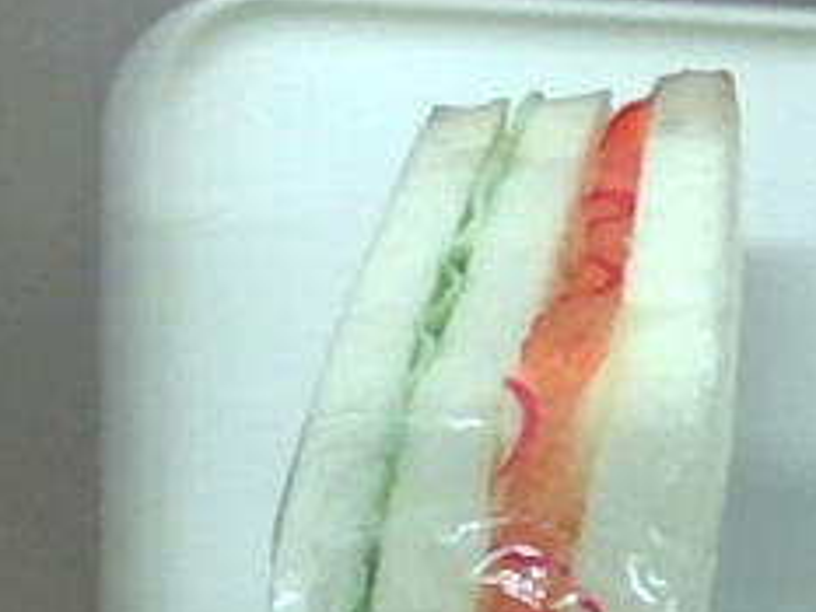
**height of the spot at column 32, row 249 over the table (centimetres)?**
approximately 0.0 centimetres

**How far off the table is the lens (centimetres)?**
approximately 31.9 centimetres

